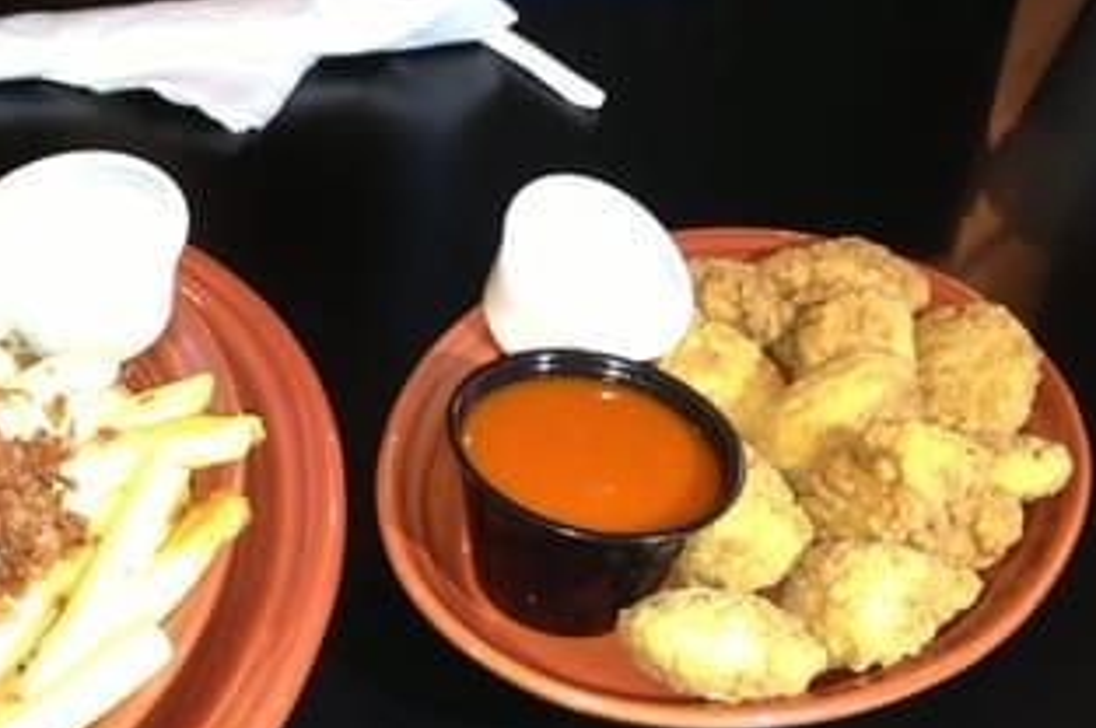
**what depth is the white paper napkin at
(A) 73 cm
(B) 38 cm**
(A) 73 cm

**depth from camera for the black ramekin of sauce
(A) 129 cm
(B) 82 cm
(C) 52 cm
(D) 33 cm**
(C) 52 cm

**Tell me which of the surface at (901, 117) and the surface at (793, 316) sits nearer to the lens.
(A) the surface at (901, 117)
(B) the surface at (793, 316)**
(B) the surface at (793, 316)

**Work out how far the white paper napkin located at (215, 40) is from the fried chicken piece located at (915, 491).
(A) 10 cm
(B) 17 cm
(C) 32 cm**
(C) 32 cm

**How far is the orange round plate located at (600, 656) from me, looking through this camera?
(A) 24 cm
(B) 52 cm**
(B) 52 cm

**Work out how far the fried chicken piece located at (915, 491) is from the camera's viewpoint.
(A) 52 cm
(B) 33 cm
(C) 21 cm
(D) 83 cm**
(A) 52 cm

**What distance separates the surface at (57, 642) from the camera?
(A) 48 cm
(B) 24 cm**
(A) 48 cm

